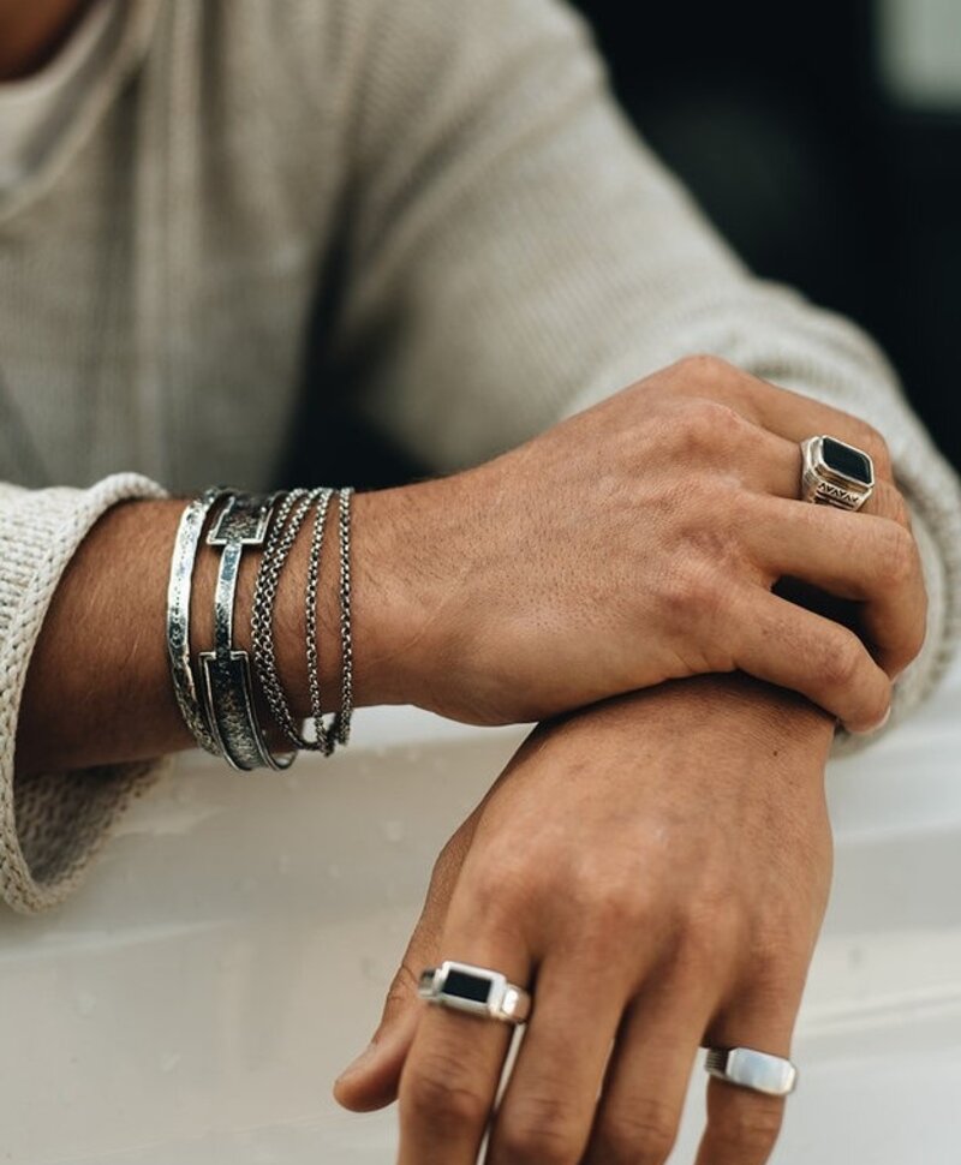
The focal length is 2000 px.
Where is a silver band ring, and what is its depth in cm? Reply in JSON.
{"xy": [475, 991], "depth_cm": 40.6}
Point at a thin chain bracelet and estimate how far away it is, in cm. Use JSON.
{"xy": [311, 628], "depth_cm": 48.0}
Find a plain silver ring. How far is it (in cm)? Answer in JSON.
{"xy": [752, 1070], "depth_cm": 41.9}
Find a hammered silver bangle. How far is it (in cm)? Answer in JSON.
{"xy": [225, 655], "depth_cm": 47.6}
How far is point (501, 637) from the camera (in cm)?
46.6
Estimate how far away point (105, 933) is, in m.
0.487
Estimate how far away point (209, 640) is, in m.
0.479
